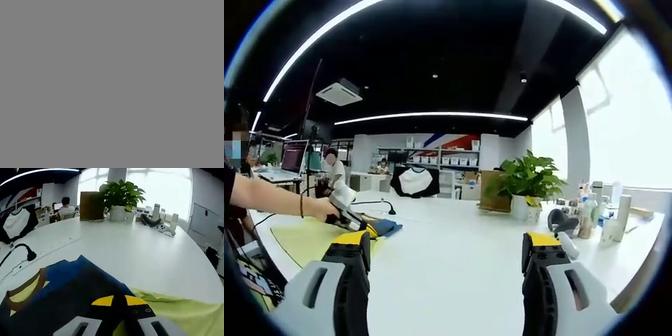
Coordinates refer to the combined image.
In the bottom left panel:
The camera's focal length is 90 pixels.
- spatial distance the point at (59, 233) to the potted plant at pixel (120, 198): 0.50 metres.
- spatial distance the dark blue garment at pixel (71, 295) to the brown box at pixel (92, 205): 0.71 metres.
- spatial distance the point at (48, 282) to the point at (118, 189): 0.71 metres.
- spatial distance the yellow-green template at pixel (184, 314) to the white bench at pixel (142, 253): 0.20 metres.
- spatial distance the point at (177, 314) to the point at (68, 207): 2.63 metres.
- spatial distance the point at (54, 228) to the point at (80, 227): 0.22 metres.
